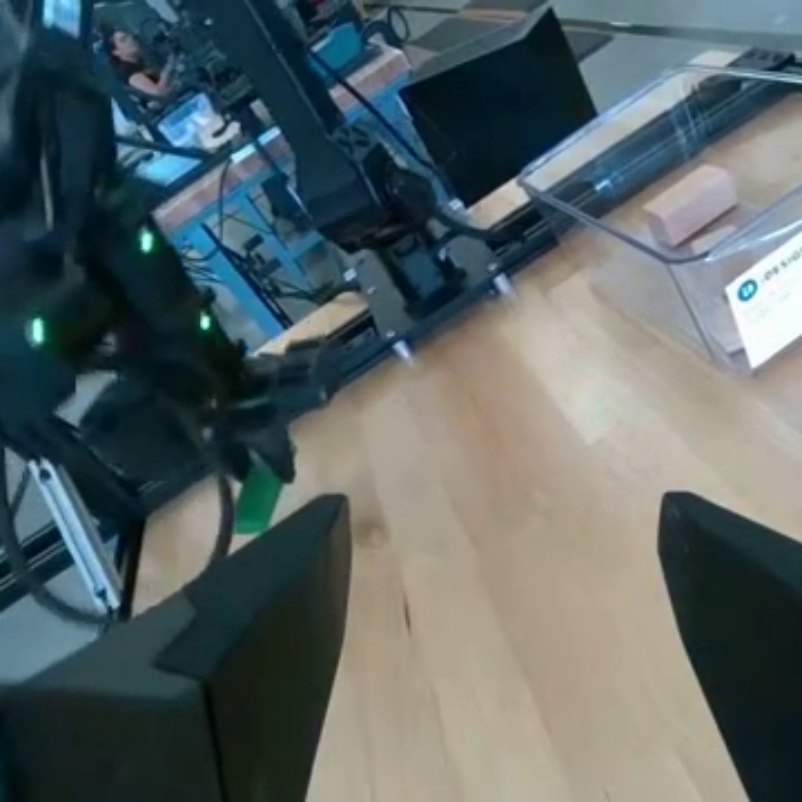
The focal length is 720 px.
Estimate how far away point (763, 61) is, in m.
0.642
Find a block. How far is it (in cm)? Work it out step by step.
Location: (696, 201)
Endpoints: (651, 232), (731, 176)
Size in the image = √((731 − 651)² + (232 − 176)²) = 98 px
True size ≈ 7.0 cm
Distance from the camera = focal length × true size ÷ size in the image = 720 × 7.0 ÷ 98 = 51.4 cm
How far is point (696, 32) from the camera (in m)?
2.998
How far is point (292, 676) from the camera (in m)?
0.075
